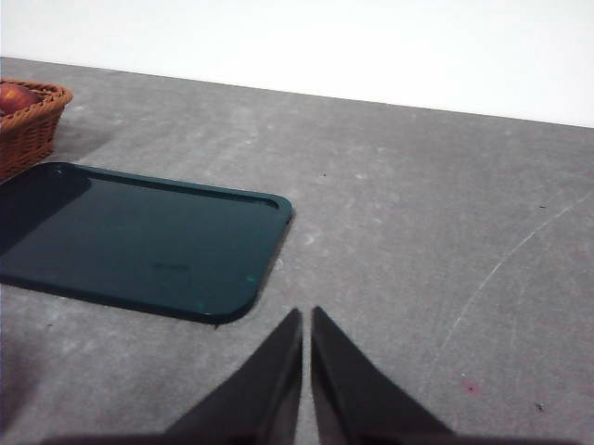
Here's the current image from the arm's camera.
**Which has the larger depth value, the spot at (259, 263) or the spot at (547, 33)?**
spot at (547, 33)

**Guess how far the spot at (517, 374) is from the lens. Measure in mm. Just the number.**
255

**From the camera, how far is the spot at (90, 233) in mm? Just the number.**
341

